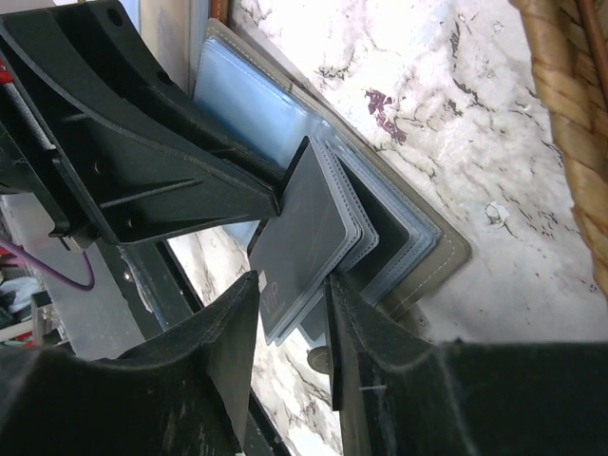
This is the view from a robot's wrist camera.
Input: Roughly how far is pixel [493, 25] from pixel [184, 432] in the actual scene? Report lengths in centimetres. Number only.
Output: 13.4
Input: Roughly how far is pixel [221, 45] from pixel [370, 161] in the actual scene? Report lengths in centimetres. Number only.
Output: 8.6
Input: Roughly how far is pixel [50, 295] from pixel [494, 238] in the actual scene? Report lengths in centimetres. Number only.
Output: 82.9
